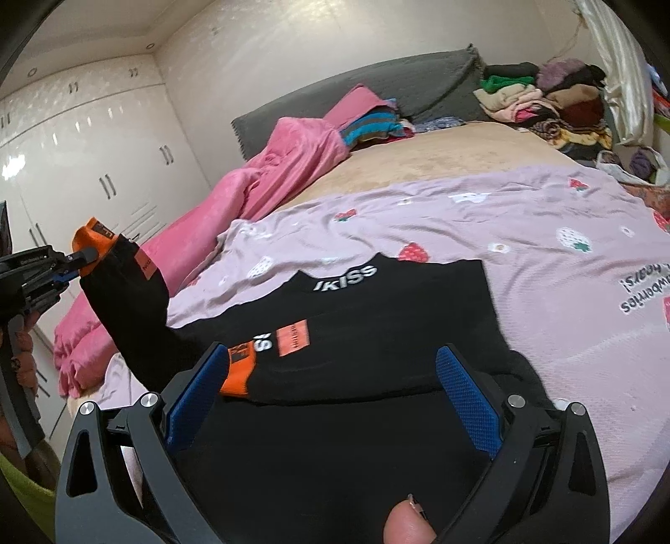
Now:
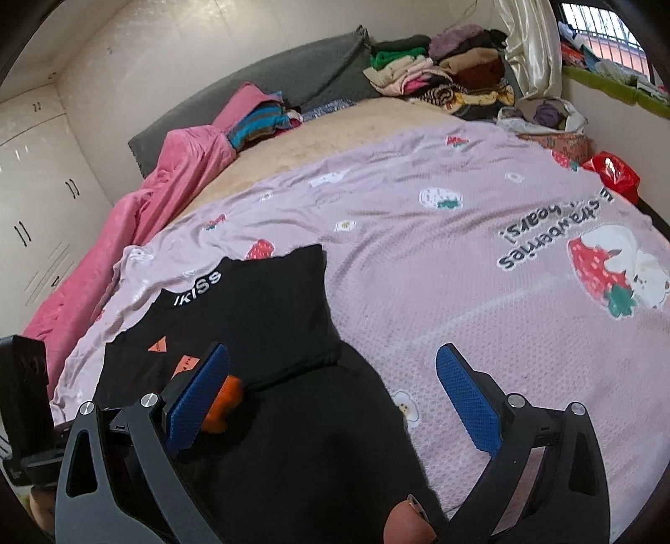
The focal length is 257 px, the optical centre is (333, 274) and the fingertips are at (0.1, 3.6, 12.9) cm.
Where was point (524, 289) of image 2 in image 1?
[636, 331]
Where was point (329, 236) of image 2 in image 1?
[487, 255]
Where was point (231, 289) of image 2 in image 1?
[393, 286]
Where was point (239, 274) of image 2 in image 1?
[401, 273]
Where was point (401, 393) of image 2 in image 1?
[561, 401]
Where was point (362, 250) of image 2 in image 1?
[520, 274]
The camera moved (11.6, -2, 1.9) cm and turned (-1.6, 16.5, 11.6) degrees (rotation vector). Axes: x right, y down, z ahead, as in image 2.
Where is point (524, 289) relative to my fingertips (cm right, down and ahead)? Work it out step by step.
In image 1: (636, 331)
Lens distortion: too large to triangulate
Depth ≈ 18.8 cm
Right of the camera ≈ 17.6 cm
Down from the camera ≈ 1.4 cm
Offset = (right, down, depth) − fingertips = (17.6, 1.4, 18.8) − (0.1, 3.6, 12.9) = (17.5, -2.2, 5.9) cm
Between the fingers? no
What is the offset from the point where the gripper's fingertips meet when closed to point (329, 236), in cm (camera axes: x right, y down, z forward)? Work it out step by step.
In image 1: (487, 255)
Lens distortion: too large to triangulate
Depth ≈ 34.9 cm
Right of the camera = (x − centre x) × depth / focal length = (329 − 333) × 34.9 / 257 = -0.5 cm
Down from the camera = (y − centre y) × depth / focal length = (236 − 274) × 34.9 / 257 = -5.2 cm
Offset = (right, down, depth) − fingertips = (-0.5, -5.2, 34.9) − (0.1, 3.6, 12.9) = (-0.6, -8.8, 22.0) cm
Between the fingers? no
